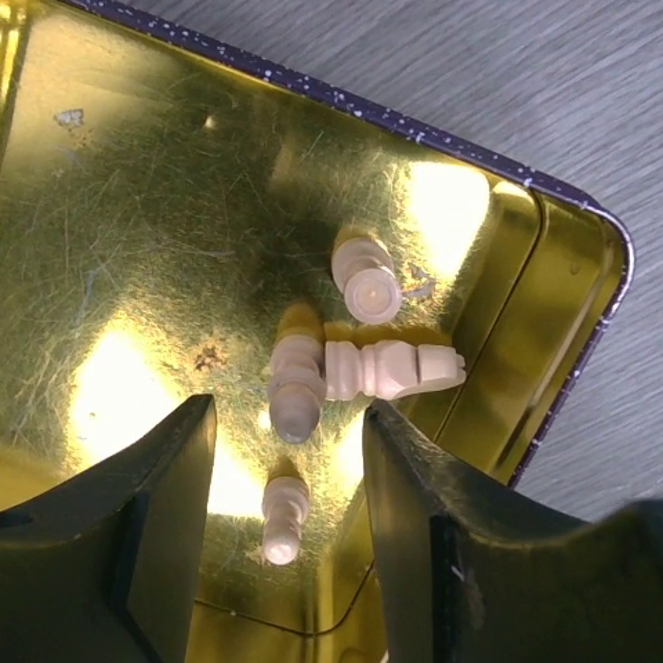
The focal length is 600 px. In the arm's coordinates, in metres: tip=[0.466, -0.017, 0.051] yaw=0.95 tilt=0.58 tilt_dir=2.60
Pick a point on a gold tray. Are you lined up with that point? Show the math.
Gold tray: pixel (61, 187)
Going straight down, the gripper lands at: (284, 411)
Gap right in the picture ~ -0.063 m
Gap up in the picture ~ 0.053 m
Picture right, in the arm's axes = (cos(yaw), sin(yaw)) = (cos(0.95), sin(0.95)) = (0.582, 0.813)
Picture up, in the arm's axes = (-sin(yaw), cos(yaw)) = (-0.813, 0.582)
Move = gap right * picture right + gap up * picture up = -0.063 * (0.582, 0.813) + 0.053 * (-0.813, 0.582) = (-0.080, -0.020) m
Goal = tip + move = (0.466, -0.017) + (-0.080, -0.020) = (0.386, -0.037) m
Length of the move = sqrt((-0.080)**2 + (-0.020)**2) = 0.082 m
Lined up (within 0.02 m)? 0.082 >= 0.02, so no
